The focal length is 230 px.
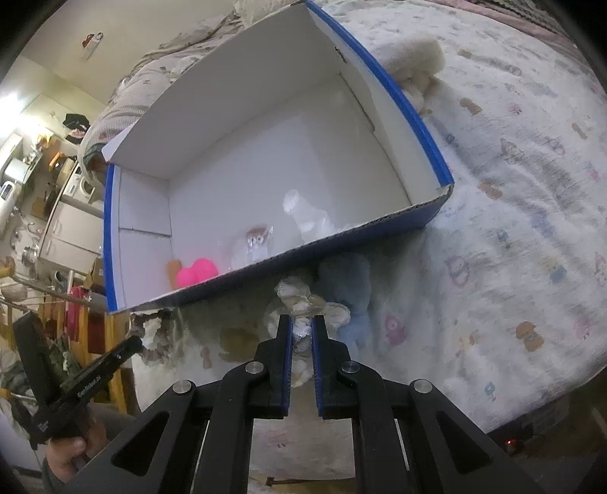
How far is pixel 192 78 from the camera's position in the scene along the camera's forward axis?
176 mm

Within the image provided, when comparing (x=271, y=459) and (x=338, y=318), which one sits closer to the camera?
(x=338, y=318)

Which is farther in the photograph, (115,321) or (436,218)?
(115,321)

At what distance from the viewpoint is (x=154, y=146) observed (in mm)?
254

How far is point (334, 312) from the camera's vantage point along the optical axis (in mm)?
144

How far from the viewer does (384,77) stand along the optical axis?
0.300 feet

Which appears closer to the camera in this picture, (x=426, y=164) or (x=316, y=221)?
(x=426, y=164)

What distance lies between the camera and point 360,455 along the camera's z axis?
4.4 cm

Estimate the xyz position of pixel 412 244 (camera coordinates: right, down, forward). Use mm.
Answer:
(95, -16, 185)

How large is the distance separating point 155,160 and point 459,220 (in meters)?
0.40

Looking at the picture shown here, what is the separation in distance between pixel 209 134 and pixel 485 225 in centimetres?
34.9

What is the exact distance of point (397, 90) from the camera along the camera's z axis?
0.09 metres

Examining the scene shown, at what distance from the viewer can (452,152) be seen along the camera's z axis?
184 millimetres

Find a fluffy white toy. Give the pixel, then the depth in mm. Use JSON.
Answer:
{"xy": [304, 304], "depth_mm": 146}

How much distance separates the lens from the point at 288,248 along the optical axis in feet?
0.79

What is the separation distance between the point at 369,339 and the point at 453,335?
70 mm

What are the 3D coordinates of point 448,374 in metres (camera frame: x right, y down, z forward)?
(0.115, 0.087, 0.141)

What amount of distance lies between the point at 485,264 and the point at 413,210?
0.12m
